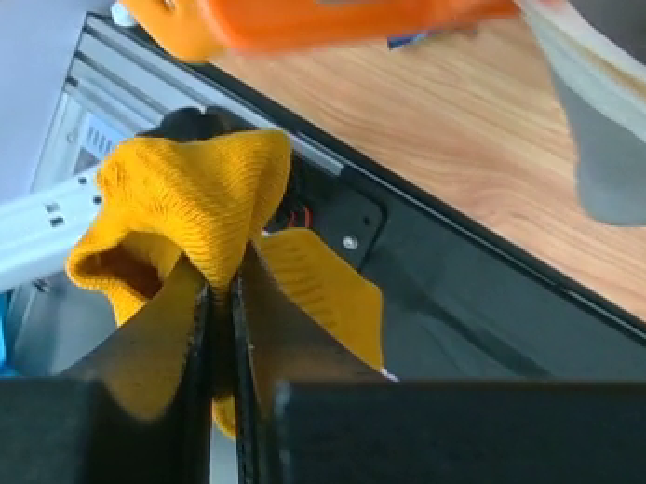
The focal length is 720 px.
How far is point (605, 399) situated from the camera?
37mm

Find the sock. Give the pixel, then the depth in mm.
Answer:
(187, 201), 117 mm

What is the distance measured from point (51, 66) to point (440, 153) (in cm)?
45.0

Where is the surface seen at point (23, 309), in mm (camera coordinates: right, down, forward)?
(-353, 81, 827)

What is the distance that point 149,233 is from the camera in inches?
5.16

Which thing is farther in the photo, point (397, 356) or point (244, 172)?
point (397, 356)

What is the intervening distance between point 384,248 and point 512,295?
0.325 feet

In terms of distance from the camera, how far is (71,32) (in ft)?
2.408

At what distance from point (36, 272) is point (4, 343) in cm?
42.9

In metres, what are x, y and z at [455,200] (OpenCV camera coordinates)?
(0.091, -0.031, 0.522)

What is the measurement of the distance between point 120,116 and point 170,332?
2.179 feet

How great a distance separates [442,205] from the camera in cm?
52.8

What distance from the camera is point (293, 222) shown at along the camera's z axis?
57.4cm

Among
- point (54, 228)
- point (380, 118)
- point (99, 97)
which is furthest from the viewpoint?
point (99, 97)

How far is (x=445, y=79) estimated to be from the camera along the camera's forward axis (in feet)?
1.705

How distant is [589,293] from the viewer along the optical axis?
1.573 feet

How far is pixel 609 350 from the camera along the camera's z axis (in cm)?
47.2

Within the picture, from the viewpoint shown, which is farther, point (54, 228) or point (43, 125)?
point (43, 125)
